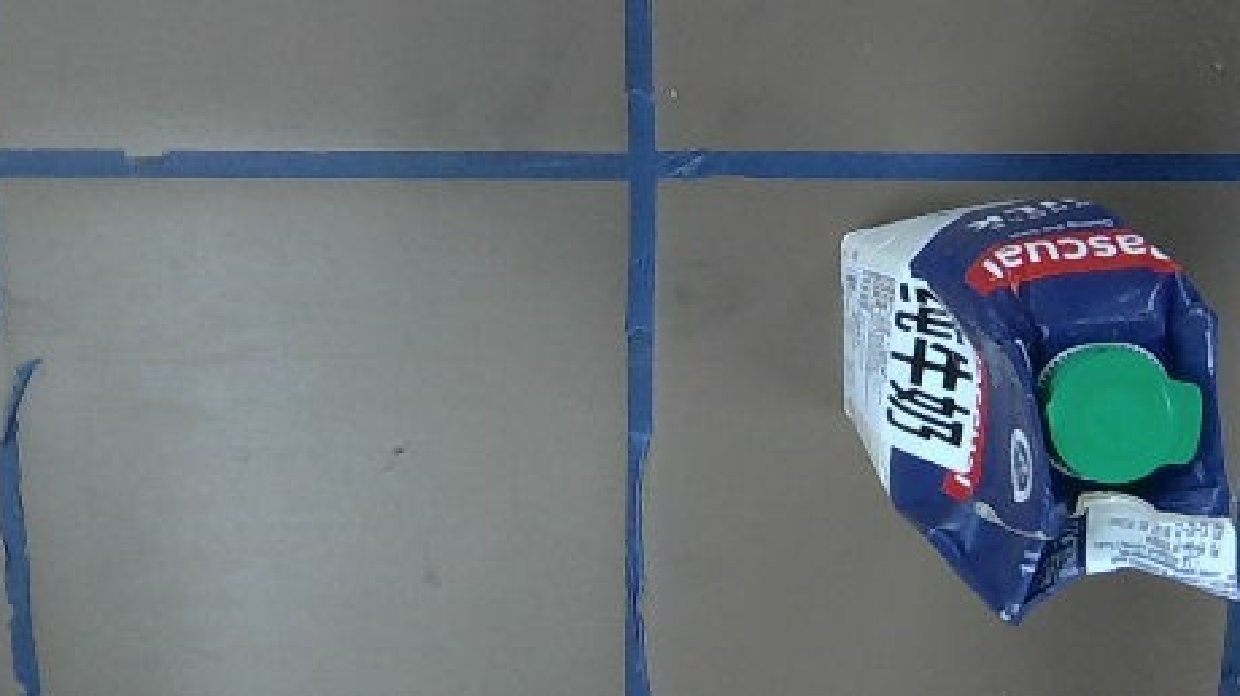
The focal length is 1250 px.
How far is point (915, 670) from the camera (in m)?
0.500
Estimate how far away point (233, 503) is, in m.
0.485
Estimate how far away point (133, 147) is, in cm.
45.8
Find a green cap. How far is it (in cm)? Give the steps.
Location: (1122, 419)
Edge pixels: (1050, 426), (1200, 394)
Size in the image = sqrt((1200 - 1050)^2 + (426 - 394)^2) = 153 px
Real size: about 3.5 cm
Distance from the camera = focal length * real size / size in the image = 1250 * 3.5 / 153 = 28.6 cm
